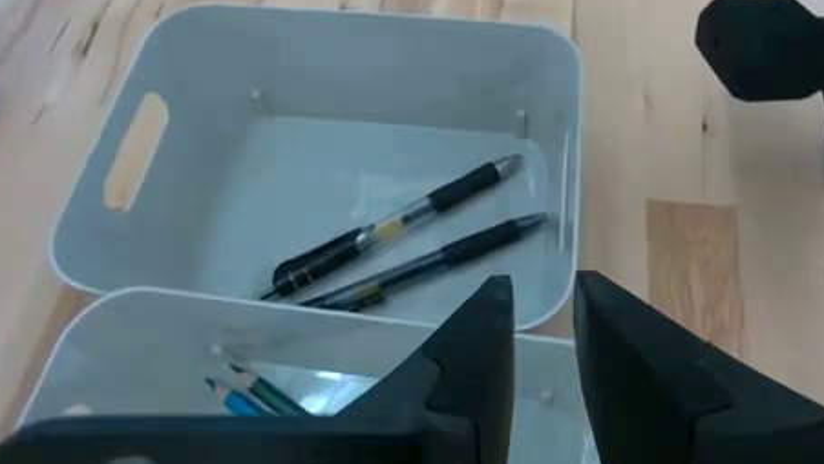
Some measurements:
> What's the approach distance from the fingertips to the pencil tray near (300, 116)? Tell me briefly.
The approach-axis offset between the TCP and the pencil tray near (300, 116) is 23.2cm.
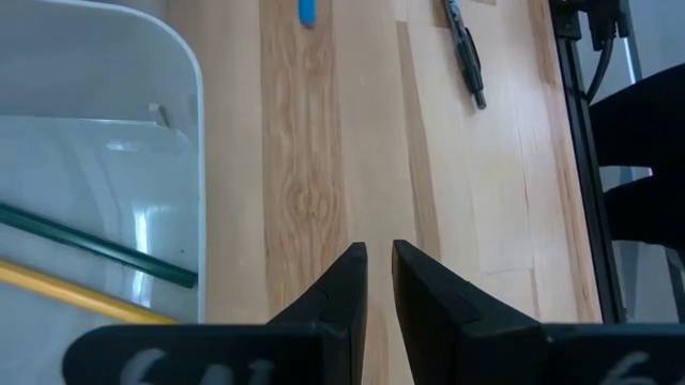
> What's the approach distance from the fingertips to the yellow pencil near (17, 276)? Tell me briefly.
The approach-axis offset between the TCP and the yellow pencil near (17, 276) is 2.7cm.
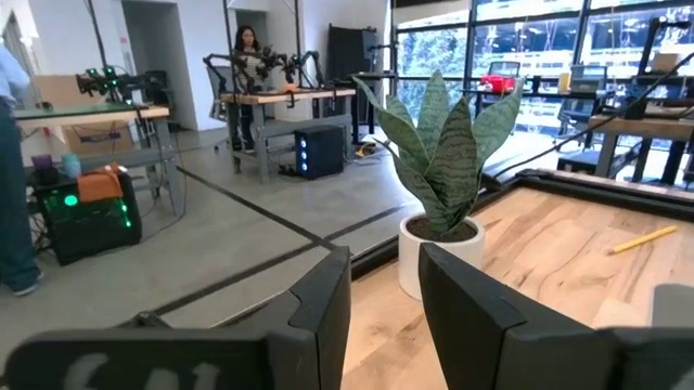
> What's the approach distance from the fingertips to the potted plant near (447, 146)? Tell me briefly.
The approach-axis offset between the TCP and the potted plant near (447, 146) is 21.4cm.
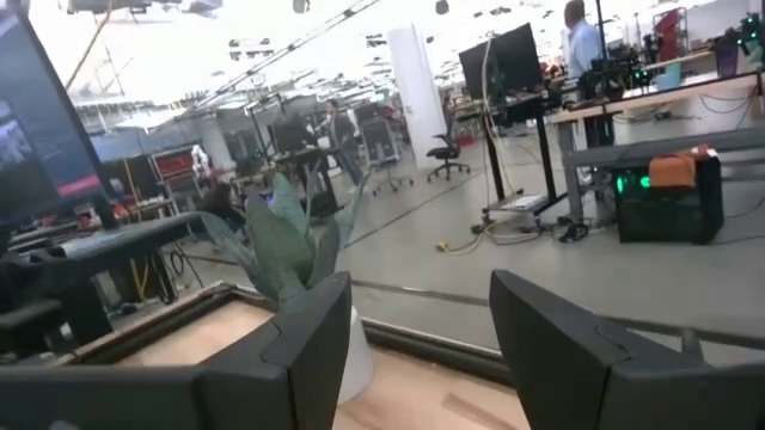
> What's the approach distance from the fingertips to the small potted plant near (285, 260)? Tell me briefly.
The approach-axis offset between the TCP and the small potted plant near (285, 260) is 23.9cm.
